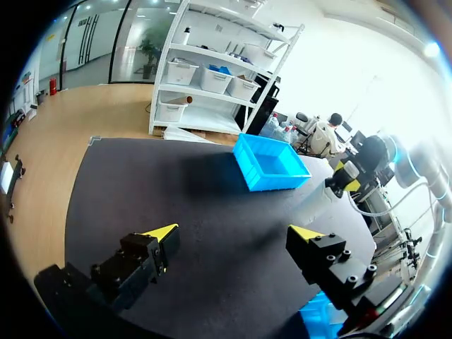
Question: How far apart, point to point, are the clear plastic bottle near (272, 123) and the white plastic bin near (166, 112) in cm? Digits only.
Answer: 141.1

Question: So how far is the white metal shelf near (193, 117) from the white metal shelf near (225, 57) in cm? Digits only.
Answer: 80.4

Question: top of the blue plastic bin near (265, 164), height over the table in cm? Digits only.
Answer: 7.3

